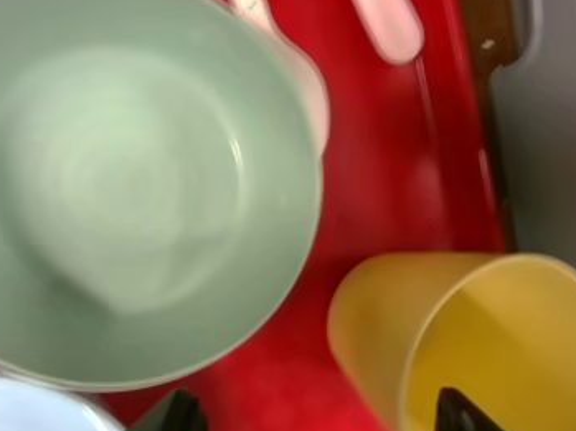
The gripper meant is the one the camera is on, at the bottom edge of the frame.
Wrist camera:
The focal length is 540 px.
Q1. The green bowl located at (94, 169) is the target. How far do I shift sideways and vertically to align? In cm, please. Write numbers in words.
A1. Left eight centimetres, up one centimetre.

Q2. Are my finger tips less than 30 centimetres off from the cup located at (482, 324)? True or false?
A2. True.

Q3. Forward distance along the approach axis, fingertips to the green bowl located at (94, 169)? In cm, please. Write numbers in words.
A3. Ten centimetres.

